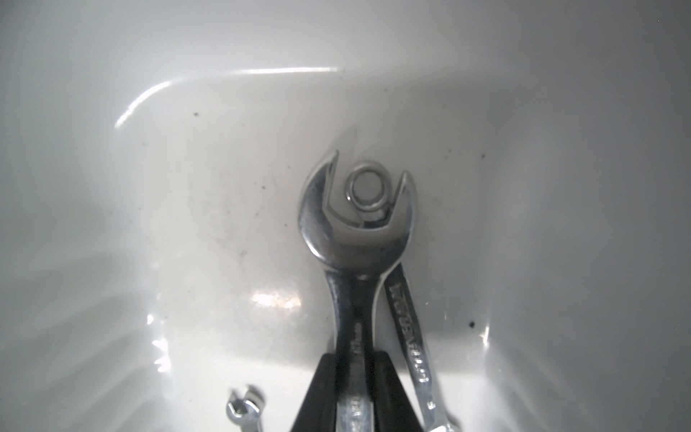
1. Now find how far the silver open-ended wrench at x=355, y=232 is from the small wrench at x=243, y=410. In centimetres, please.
about 9.0 centimetres
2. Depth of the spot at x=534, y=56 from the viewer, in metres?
about 0.068 metres
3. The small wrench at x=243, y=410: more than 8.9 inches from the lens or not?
no
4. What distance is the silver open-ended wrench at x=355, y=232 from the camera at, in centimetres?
about 8.0 centimetres
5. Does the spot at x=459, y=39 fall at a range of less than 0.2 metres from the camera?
yes
